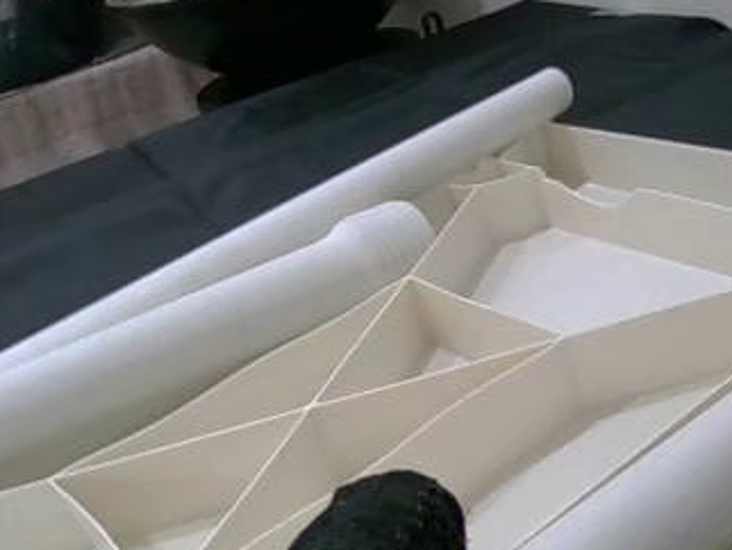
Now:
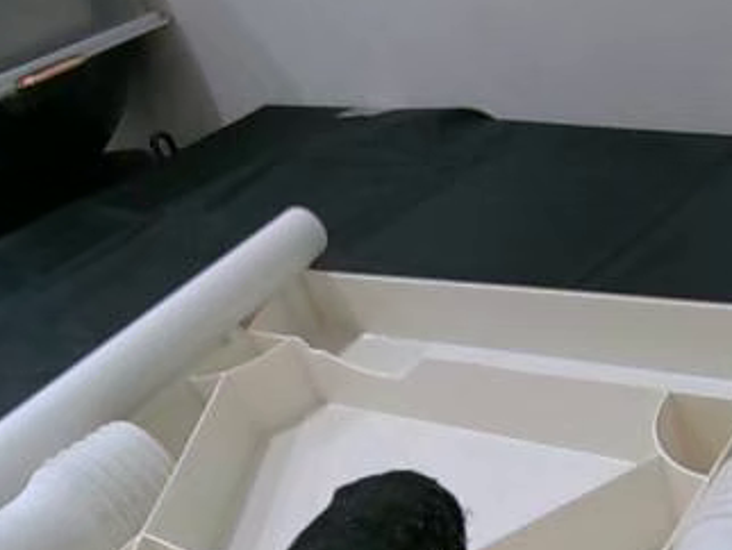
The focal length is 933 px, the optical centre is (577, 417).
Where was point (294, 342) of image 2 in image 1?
[534, 170]
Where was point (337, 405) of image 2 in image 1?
[557, 230]
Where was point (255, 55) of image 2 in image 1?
out of view
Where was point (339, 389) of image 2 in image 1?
[562, 214]
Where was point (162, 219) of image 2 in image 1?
[427, 81]
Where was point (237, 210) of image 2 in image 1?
[491, 80]
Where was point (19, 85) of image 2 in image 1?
out of view
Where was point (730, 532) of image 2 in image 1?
out of view
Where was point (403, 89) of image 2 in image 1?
out of view
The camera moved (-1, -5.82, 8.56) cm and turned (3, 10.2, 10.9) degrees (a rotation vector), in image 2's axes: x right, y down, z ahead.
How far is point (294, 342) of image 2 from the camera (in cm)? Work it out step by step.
In image 1: (534, 170)
Lens distortion: small
With the camera's turn undone = (534, 170) rotated by (-3, -10.2, -10.9) degrees = (324, 244)
Parallax in y = 244 - 342 = -98 px
Pixels from centre = 244 - 417 = -173 px
Depth = (focal length * move down - pixels from centre * move ahead) / parallax = (933 * (-5.82) - (-173) * 8.56) / (-98) = (-5430.06 - (-1480.88)) / (-98) = -3949.18 / (-98) = 40.3 cm
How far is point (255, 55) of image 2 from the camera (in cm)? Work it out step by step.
In image 1: out of view, so can't triangulate
Depth ~ 82.9 cm
